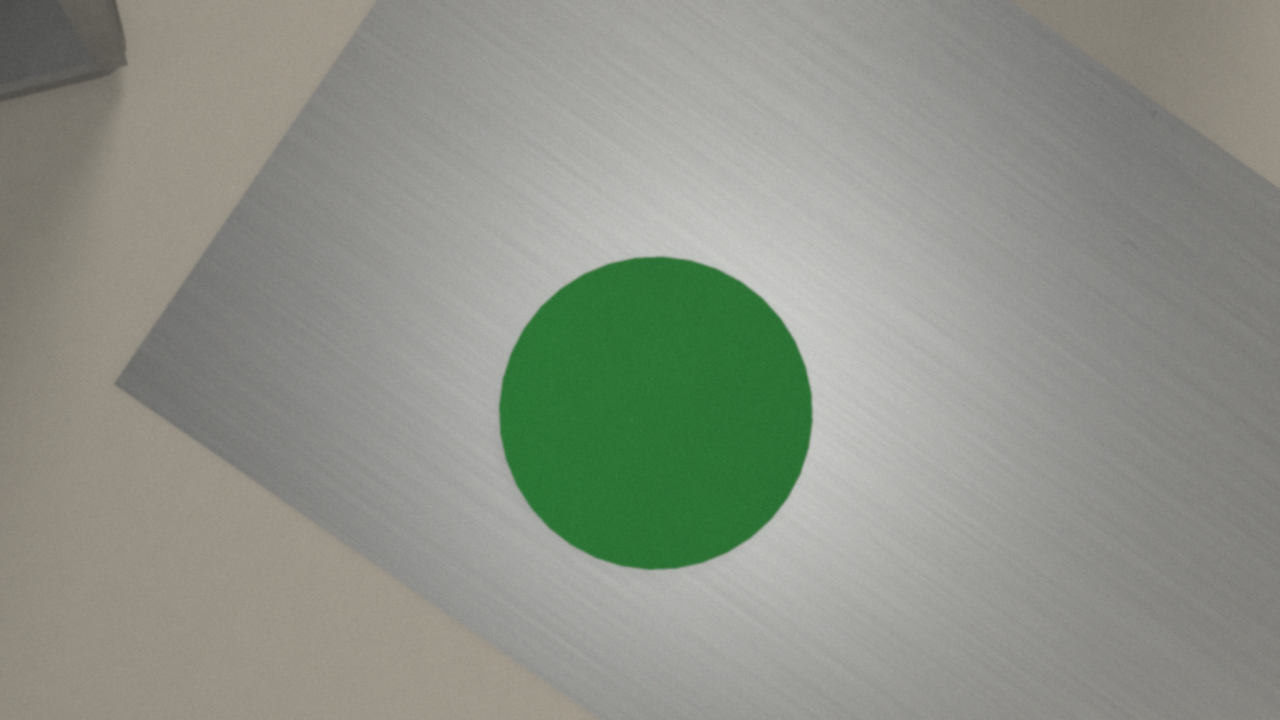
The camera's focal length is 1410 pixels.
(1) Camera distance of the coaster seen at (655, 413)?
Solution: 40.5 centimeters
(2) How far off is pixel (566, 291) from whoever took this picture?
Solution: 40.4 centimeters
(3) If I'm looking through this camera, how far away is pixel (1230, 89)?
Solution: 40.7 centimeters
